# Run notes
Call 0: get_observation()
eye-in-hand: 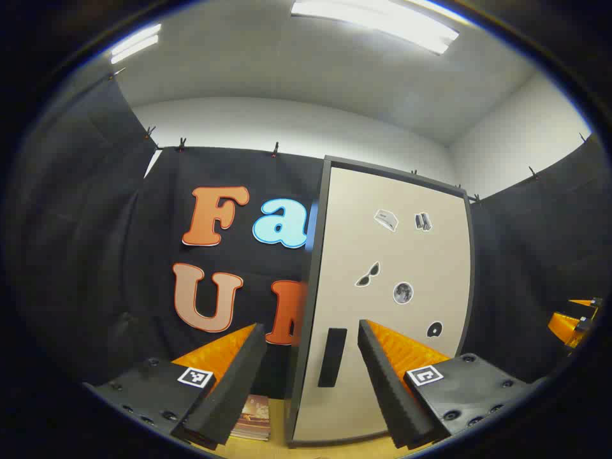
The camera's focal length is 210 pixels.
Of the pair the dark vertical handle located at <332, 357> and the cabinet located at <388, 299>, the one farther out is the cabinet.
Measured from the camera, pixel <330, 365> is 266 mm away.
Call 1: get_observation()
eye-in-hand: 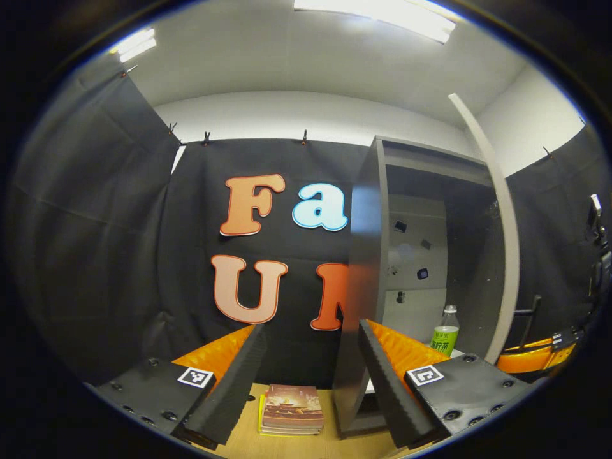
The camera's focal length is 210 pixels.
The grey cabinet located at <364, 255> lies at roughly 448 mm from the camera.
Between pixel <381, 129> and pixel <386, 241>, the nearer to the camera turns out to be pixel <386, 241>.
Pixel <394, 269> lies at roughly 605 mm from the camera.
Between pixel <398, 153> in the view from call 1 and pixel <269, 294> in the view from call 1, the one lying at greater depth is pixel <269, 294> in the view from call 1.
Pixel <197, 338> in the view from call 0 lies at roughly 667 mm from the camera.
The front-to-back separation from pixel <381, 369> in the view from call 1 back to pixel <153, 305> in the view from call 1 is 563 mm.
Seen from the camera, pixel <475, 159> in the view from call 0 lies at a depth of 1518 mm.
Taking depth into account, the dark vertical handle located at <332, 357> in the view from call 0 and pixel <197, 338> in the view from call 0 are 710 mm apart.
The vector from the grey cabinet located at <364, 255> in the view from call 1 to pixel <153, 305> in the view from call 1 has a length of 867 mm.
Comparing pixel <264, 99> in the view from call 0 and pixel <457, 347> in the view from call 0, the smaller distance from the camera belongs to pixel <457, 347> in the view from call 0.
